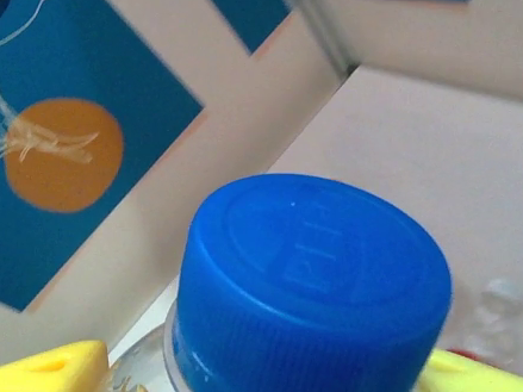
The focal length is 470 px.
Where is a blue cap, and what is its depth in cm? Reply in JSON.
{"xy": [315, 291], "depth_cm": 6.0}
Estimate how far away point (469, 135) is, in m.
0.580
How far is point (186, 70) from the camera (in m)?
0.680
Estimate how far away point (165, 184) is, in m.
0.732
